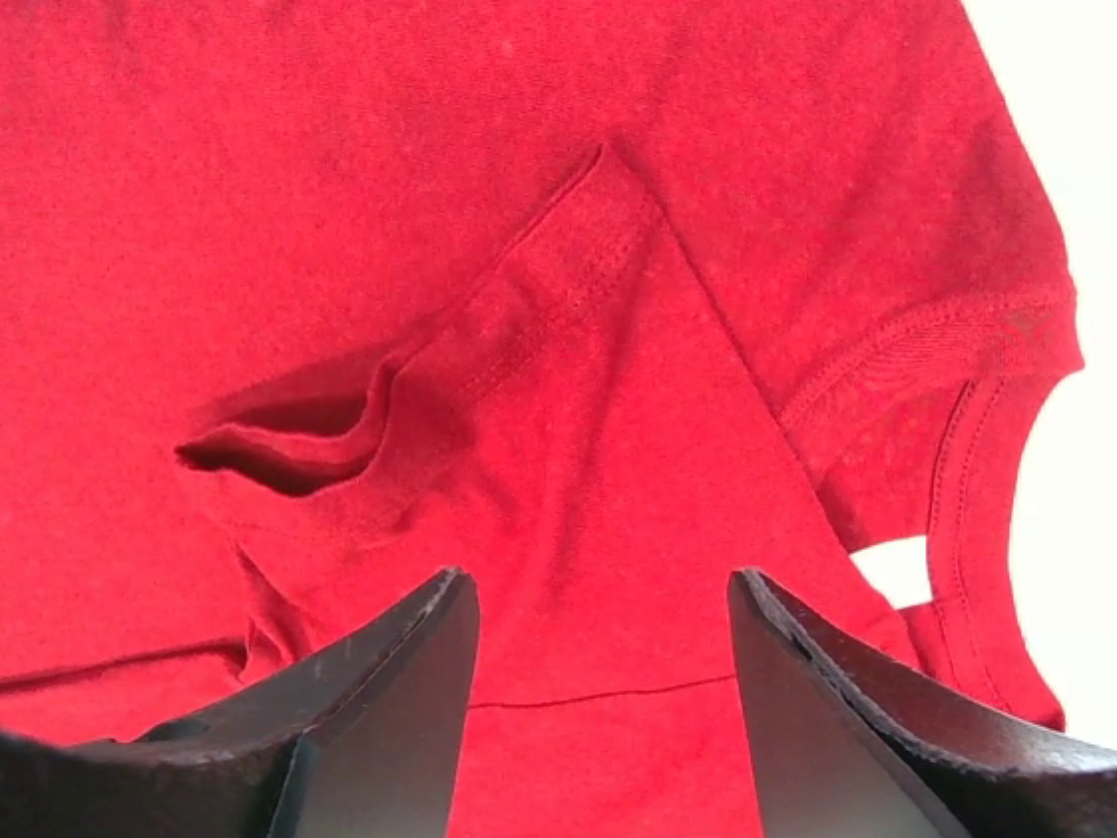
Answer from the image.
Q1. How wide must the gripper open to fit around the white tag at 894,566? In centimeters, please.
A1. 2.0 centimeters

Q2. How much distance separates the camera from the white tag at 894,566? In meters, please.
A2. 0.259 meters

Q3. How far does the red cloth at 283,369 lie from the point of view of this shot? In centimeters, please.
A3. 22.4 centimeters

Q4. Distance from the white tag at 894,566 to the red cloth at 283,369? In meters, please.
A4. 0.200 meters

